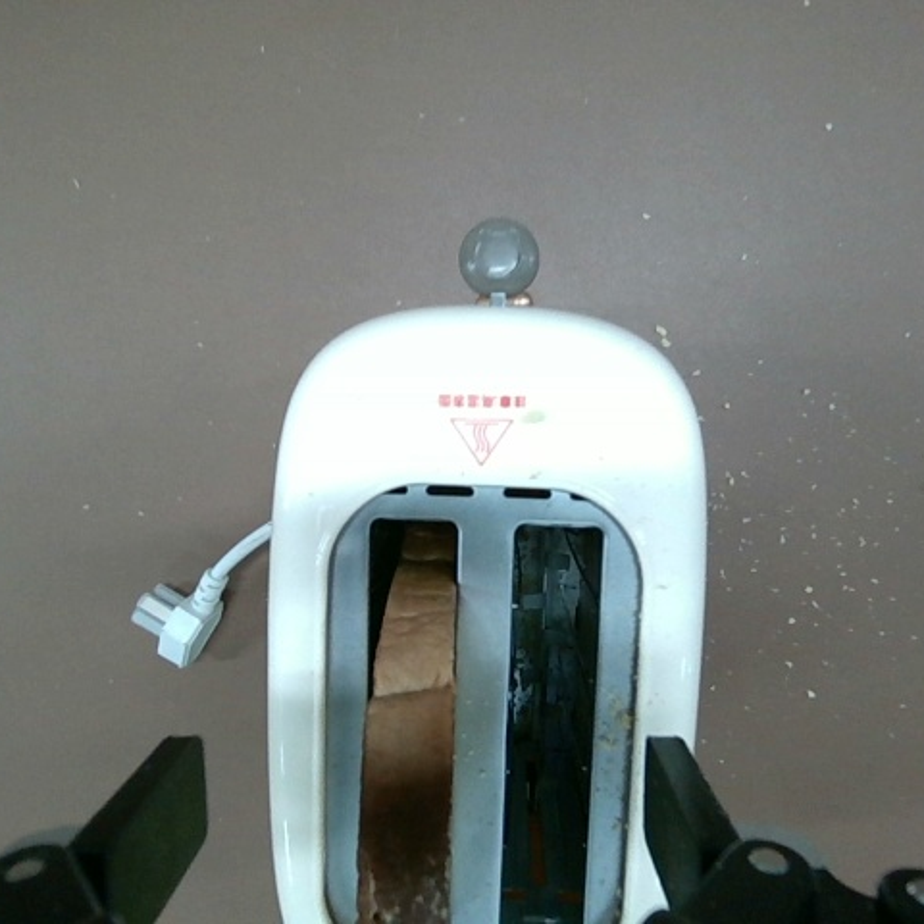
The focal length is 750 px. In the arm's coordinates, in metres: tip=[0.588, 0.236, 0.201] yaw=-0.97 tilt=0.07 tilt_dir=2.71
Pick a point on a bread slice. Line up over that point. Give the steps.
Bread slice: pixel (410, 770)
Spot straight below the gripper: (427, 752)
Error right in the image ≈ -0.003 m
Error up in the image ≈ 0.001 m
Image right, in the arm's axes = (cos(yaw), sin(yaw)) = (cos(-0.97), sin(-0.97)) = (0.565, -0.825)
Image up, in the arm's axes = (-sin(yaw), cos(yaw)) = (0.825, 0.565)
Move = error right · image right + error up · image up = -0.003 · (0.565, -0.825) + 0.001 · (0.825, 0.565) = (-0.001, 0.003) m
Goal = tip + move = (0.588, 0.236) + (-0.001, 0.003) = (0.587, 0.239) m
Distance to move = √((-0.001)² + 0.003²) = 0.003 m
Lined up to begin with (within 0.02 m)? 0.003 < 0.02, so yes
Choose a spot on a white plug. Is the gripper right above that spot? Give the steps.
White plug: pixel (181, 616)
Spot straight below the gripper: (427, 752)
Error right in the image ≈ -0.140 m
Error up in the image ≈ -0.027 m, ignoring height (the point only appears above the landing spot because of the viewpoint)
Image right, in the arm's axes = (cos(yaw), sin(yaw)) = (cos(-0.97), sin(-0.97)) = (0.565, -0.825)
Image up, in the arm's axes = (-sin(yaw), cos(yaw)) = (0.825, 0.565)
Move = error right · image right + error up · image up = -0.140 · (0.565, -0.825) + (-0.027) · (0.825, 0.565) = (-0.101, 0.100) m
Goal = tip + move = (0.588, 0.236) + (-0.101, 0.100) = (0.487, 0.336) m
Distance to move = √((-0.101)² + 0.100²) = 0.142 m
Lined up (within 0.02 m)? 0.142 ≥ 0.02, so no
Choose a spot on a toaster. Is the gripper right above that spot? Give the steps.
Toaster: pixel (487, 443)
Spot straight below the gripper: (427, 752)
Error right in the image ≈ 0.012 m
Error up in the image ≈ 0.063 m
Image right, in the arm's axes = (cos(yaw), sin(yaw)) = (cos(-0.97), sin(-0.97)) = (0.565, -0.825)
Image up, in the arm's axes = (-sin(yaw), cos(yaw)) = (0.825, 0.565)
Move = error right · image right + error up · image up = 0.012 · (0.565, -0.825) + 0.063 · (0.825, 0.565) = (0.059, 0.026) m
Goal = tip + move = (0.588, 0.236) + (0.059, 0.026) = (0.647, 0.262) m
Distance to move = √(0.059² + 0.026²) = 0.064 m
Lined up (within 0.02 m)? 0.064 ≥ 0.02, so no
